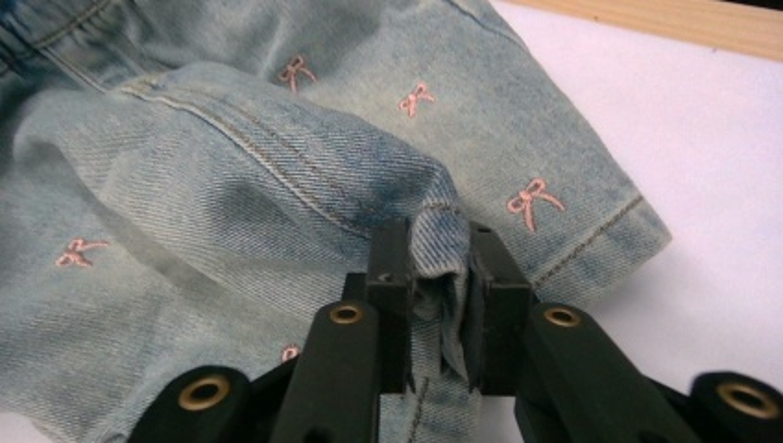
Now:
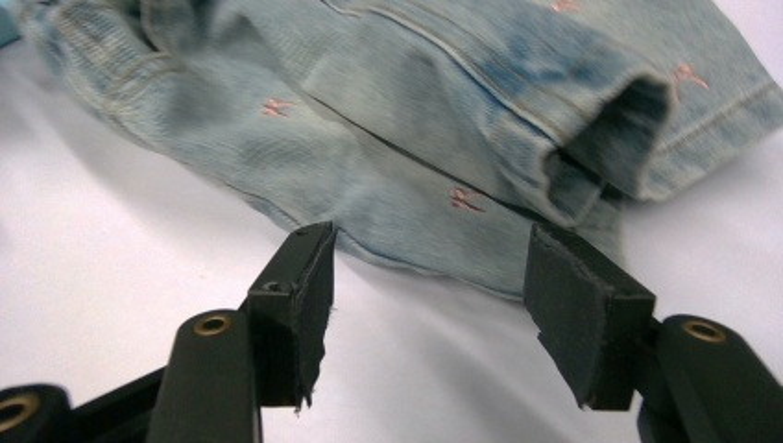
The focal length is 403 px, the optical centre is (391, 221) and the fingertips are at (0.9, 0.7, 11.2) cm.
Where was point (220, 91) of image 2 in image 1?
[13, 234]
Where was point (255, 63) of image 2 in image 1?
[66, 190]
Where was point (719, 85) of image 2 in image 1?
[575, 207]
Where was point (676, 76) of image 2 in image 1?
[531, 195]
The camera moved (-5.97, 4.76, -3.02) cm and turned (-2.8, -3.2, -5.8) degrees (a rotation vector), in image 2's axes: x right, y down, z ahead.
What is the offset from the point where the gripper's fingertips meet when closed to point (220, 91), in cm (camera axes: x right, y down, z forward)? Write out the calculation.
Match in image 1: (13, 234)
Lens distortion: small
Corrected for the turn = (13, 234) rotated by (2.8, 3.2, 5.8) degrees = (54, 179)
Shift in x = 54 - 220 = -166 px
Pixels from centre = 54 - 391 = -337 px
Depth = (focal length · move right - pixels from centre · move ahead) / shift = (403 · (-5.97) - (-337) · (-3.02)) / (-166) = (-2405.91 - 1017.74) / (-166) = -3423.65 / (-166) = 20.6 cm
Right of the camera = (x - centre x) · depth / focal length = (220 - 391) · 20.6 / 403 = -8.7 cm
Down from the camera = (y - centre y) · depth / focal length = (91 - 221) · 20.6 / 403 = -6.6 cm
Offset = (right, down, depth) - fingertips = (-8.7, -6.6, 20.6) - (0.9, 0.7, 11.2) = (-9.6, -7.3, 9.4) cm
Between the fingers? no
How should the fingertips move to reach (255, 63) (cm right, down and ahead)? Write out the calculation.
Match in image 1: (66, 190)
Lens distortion: small
Corrected for the turn = (66, 190) rotated by (2.8, 3.2, 5.8) degrees = (105, 141)
Shift in x = 105 - 255 = -150 px
Pixels from centre = 105 - 391 = -286 px
Depth = (focal length · move right - pixels from centre · move ahead) / shift = (403 · (-5.97) - (-286) · (-3.02)) / (-150) = (-2405.91 - 863.72) / (-150) = -3269.63 / (-150) = 21.8 cm
Right of the camera = (x - centre x) · depth / focal length = (255 - 391) · 21.8 / 403 = -7.4 cm
Down from the camera = (y - centre y) · depth / focal length = (63 - 221) · 21.8 / 403 = -8.5 cm
Offset = (right, down, depth) - fingertips = (-7.4, -8.5, 21.8) - (0.9, 0.7, 11.2) = (-8.3, -9.2, 10.6) cm
Between the fingers? no
